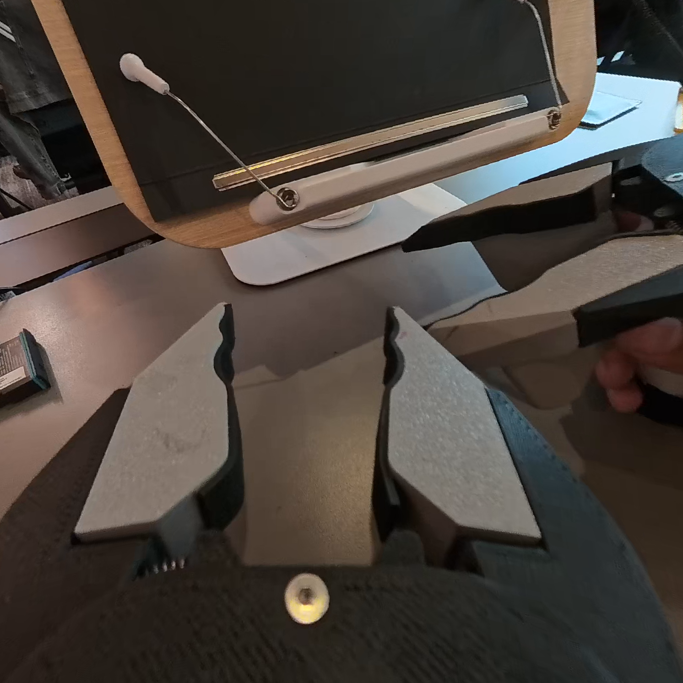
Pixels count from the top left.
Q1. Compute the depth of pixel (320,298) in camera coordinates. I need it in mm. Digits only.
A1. 277

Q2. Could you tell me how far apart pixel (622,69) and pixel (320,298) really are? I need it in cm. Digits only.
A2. 213.4

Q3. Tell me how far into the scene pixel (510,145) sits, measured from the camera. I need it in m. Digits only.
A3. 0.240

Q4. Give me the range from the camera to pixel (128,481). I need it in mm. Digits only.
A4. 66

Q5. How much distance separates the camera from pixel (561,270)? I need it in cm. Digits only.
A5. 13.5

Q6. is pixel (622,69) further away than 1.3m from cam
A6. yes

